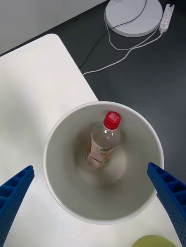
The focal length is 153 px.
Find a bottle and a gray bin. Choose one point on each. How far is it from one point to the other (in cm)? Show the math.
Bottle: at (103, 145), depth ≈ 33.1 cm
Gray bin: at (70, 193), depth ≈ 29.4 cm
Gap across the image ≈ 11.2 cm
Depth gap = 33.1 − 29.4 = 3.7 cm
Total distance = √(gap across the image² + depth gap²) = √(11.2² + 3.7²) = 11.8 cm
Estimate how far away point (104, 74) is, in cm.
138.6
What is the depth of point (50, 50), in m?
0.61
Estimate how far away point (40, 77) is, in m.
0.57
